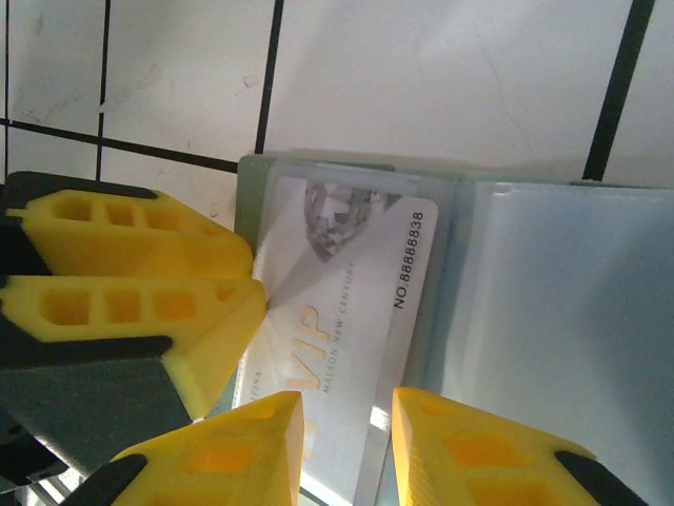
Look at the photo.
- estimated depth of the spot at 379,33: 11.6 cm
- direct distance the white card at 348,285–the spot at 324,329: 1.5 cm
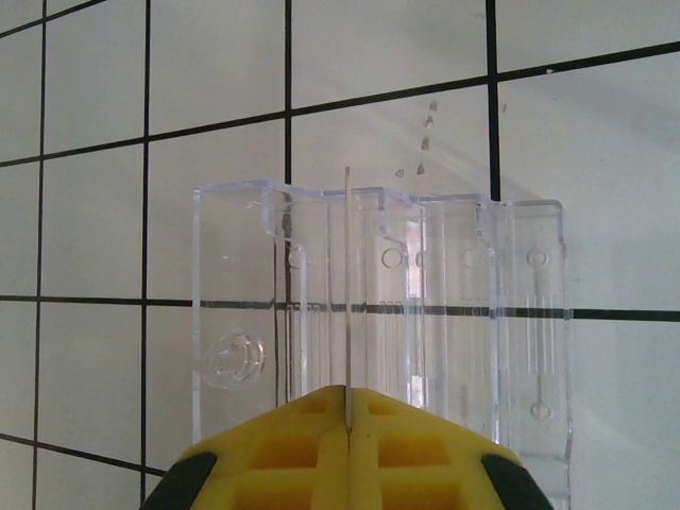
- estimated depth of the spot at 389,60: 19.7 cm
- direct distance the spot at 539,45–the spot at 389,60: 6.4 cm
